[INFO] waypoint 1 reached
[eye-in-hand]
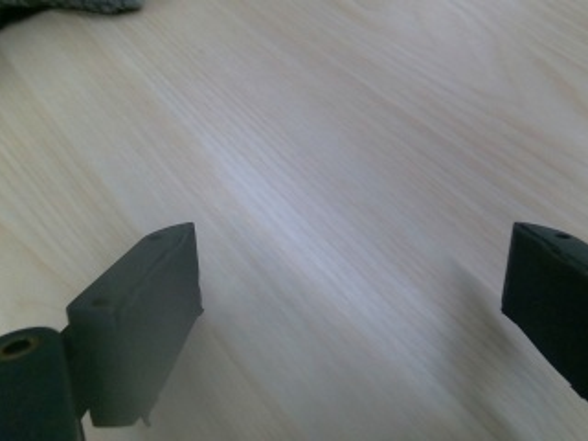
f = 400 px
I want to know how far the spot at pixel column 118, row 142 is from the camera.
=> 139 mm
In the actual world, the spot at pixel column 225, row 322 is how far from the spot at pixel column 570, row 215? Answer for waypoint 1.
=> 109 mm
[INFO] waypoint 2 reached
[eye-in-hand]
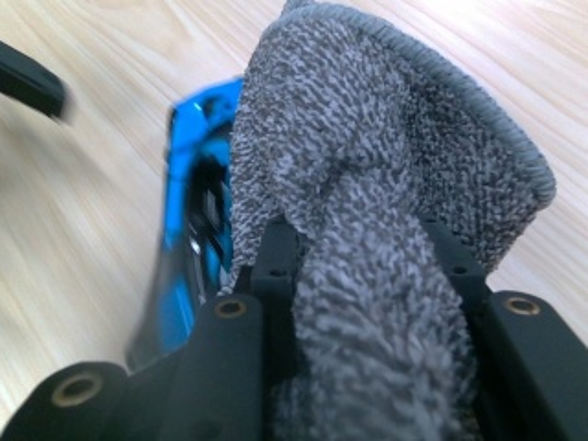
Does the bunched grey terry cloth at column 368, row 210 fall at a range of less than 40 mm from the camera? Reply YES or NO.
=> NO
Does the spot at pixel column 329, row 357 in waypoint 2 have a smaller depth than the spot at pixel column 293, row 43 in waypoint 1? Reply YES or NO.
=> YES
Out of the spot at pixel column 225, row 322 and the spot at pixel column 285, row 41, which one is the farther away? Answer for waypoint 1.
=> the spot at pixel column 285, row 41
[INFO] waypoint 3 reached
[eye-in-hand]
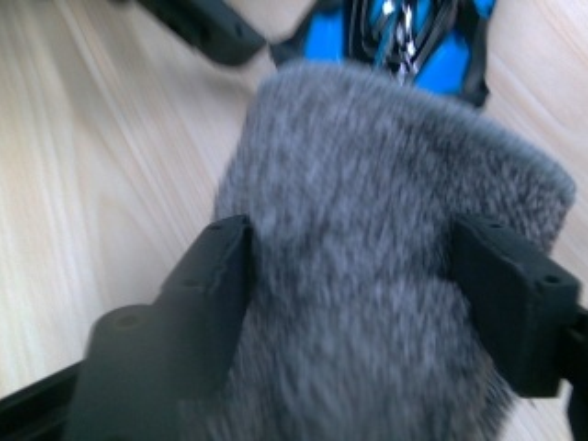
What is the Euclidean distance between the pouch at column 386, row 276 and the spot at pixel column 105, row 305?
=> 95 mm
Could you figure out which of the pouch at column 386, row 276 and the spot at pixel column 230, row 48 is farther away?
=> the spot at pixel column 230, row 48
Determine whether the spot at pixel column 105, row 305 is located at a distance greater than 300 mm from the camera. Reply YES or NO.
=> NO
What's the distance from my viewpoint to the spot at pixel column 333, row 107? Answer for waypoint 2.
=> 100 mm
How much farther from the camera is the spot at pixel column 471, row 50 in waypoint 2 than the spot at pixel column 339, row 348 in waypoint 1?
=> 114 mm
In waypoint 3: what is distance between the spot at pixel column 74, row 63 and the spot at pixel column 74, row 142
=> 41 mm
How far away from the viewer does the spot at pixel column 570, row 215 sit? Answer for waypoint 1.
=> 119 mm
